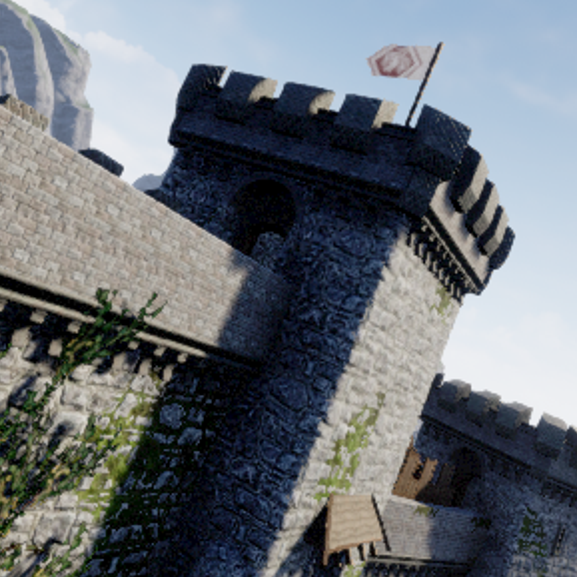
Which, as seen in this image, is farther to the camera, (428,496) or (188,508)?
(428,496)

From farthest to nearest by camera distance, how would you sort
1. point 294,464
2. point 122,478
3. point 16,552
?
point 294,464 > point 122,478 > point 16,552

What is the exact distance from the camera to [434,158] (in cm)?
1910

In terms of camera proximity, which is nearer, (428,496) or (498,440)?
(428,496)

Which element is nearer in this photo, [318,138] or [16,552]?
[16,552]

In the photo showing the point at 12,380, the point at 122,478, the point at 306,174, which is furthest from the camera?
the point at 306,174

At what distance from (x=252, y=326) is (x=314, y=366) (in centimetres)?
228

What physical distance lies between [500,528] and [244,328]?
92.6ft

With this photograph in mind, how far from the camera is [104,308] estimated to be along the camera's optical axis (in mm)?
13846

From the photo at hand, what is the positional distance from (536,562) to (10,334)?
122ft

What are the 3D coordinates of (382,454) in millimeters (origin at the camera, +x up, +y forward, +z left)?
(-5971, 24994, -3528)

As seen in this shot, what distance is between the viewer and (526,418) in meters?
40.9

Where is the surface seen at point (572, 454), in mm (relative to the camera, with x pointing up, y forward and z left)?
(-9525, 39788, -16897)

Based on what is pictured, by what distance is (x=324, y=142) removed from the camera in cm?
2104

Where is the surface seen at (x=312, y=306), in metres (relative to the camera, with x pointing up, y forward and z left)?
(-0.44, 20.32, -0.77)

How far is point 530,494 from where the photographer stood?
39337 mm

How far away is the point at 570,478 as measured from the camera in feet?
131

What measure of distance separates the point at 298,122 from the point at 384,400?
33.4ft

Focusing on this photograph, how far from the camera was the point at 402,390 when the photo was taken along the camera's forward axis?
2469 cm

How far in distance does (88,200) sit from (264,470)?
10.5m

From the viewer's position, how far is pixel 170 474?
62.9 ft

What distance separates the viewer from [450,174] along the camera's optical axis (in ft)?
63.5

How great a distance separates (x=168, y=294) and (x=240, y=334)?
3767 millimetres
